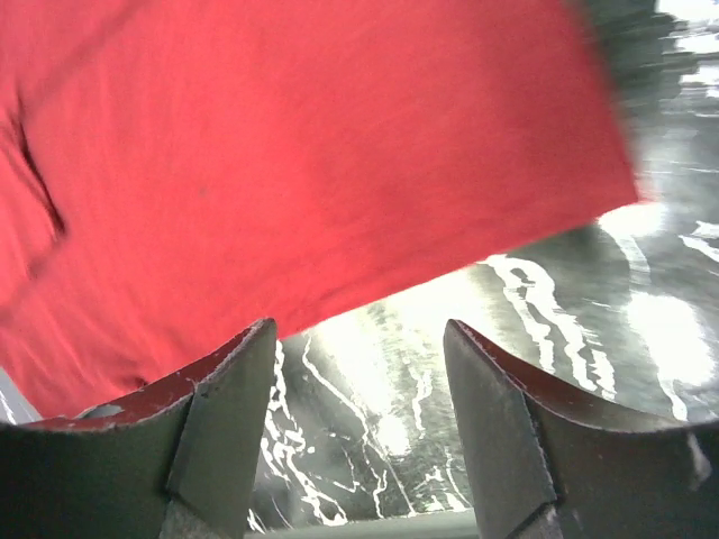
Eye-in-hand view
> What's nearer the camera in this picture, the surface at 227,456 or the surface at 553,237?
The surface at 227,456, it seems.
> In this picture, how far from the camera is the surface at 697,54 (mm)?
Its depth is about 176 mm.
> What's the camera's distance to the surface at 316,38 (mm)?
The depth is 237 mm.
